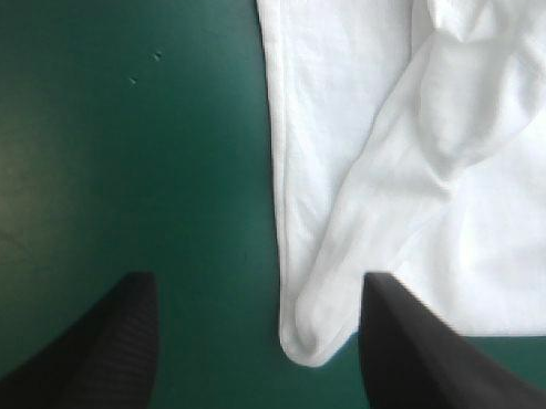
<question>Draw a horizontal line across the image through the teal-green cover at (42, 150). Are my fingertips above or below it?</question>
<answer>below</answer>
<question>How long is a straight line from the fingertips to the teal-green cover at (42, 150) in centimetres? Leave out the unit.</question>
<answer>13.8</answer>
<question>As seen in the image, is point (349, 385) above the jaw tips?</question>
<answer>no</answer>
